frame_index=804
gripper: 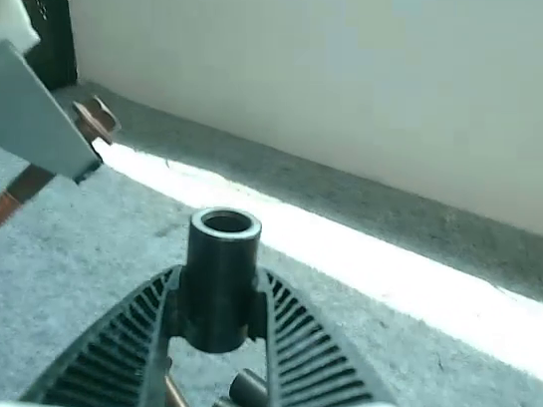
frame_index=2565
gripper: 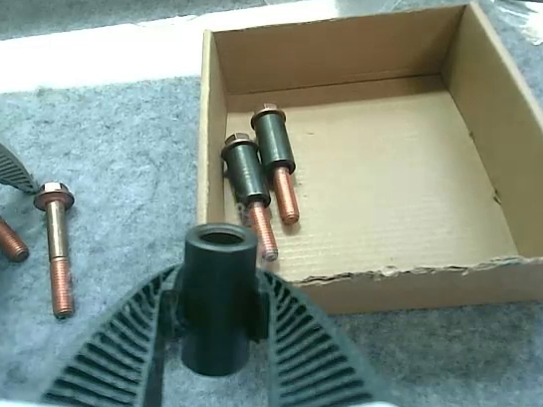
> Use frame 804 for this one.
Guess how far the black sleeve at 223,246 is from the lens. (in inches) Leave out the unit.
4.3
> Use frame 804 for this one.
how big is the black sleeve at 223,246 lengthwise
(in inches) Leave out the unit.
1.5
